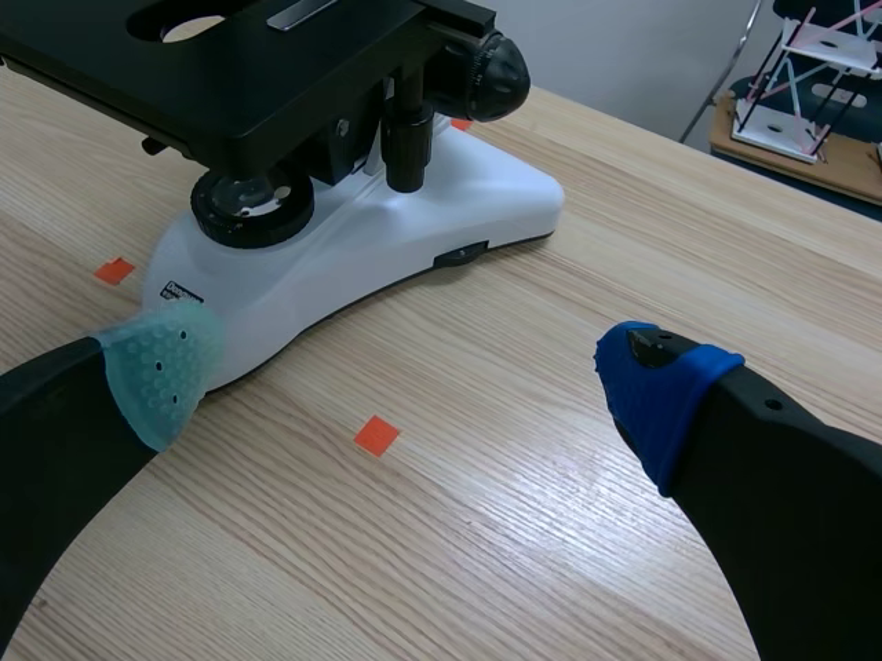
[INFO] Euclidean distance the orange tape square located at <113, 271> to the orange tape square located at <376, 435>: 214 millimeters
